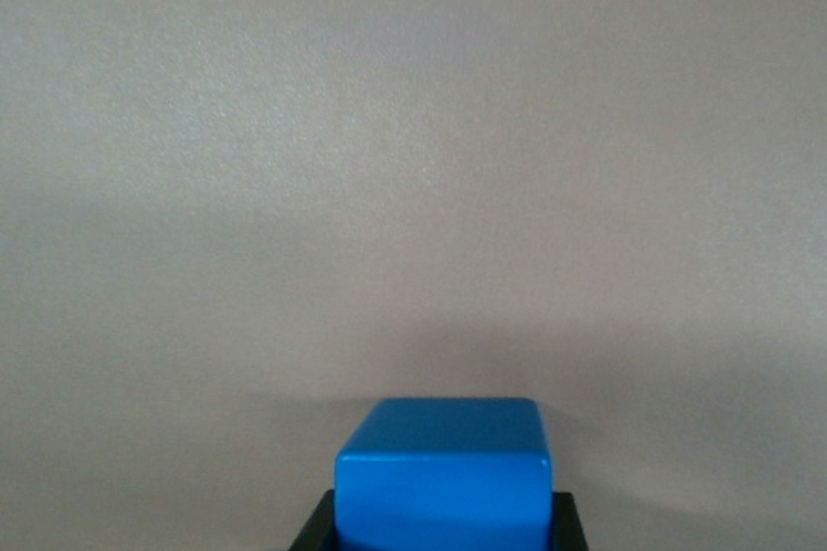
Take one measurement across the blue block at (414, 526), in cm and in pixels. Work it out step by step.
Real span ≈ 4.7 cm
Edges: (337, 526), (548, 526)
Span in the image = 548 - 337 = 211 px
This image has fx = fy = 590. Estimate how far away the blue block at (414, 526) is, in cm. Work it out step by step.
Distance = focal length * real span / span in the image = 590 * 4.7 / 211 = 13.1 cm
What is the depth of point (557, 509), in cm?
14.3
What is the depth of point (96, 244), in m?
0.168
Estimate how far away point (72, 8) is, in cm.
16.1
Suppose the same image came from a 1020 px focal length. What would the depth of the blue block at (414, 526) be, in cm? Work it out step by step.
Distance = focal length * real span / span in the image = 1020 * 4.7 / 211 = 22.7 cm
